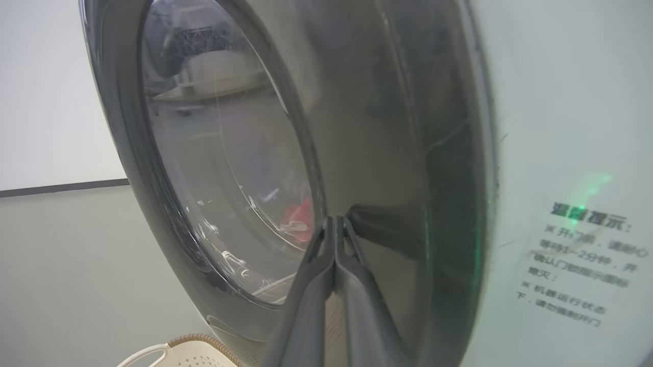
[request] Which is further into the scene, the point at x=95, y=296 or the basket @ x=188, y=351?
[reply] Seen from the camera, of the point at x=95, y=296 and the basket @ x=188, y=351 the further one is the point at x=95, y=296.
[request] How far is it from the basket @ x=188, y=351 over to the point at x=53, y=325? Answer in mm.
[reply] The point at x=53, y=325 lies at a distance from the basket @ x=188, y=351 of about 480 mm.
[request] Is the point at x=76, y=162 in excess of 550 mm from the lens? (Y/N)
[reply] Y
[request] Camera distance of the point at x=53, y=325? Answer in mm.
[reply] Looking through the camera, the point at x=53, y=325 is about 555 mm away.
[request] The point at x=97, y=278 vs the point at x=146, y=331, which is nearer the lens?
[reply] Between the point at x=97, y=278 and the point at x=146, y=331, the one more in the foreground is the point at x=146, y=331.
[request] Estimate the distance between the camera and the point at x=94, y=335. Answer in mm.
[reply] The camera's distance to the point at x=94, y=335 comes out to 546 mm.
[request] What's the range from the camera to the point at x=143, y=325? Answer in mm.
[reply] The distance from the camera to the point at x=143, y=325 is 569 mm.
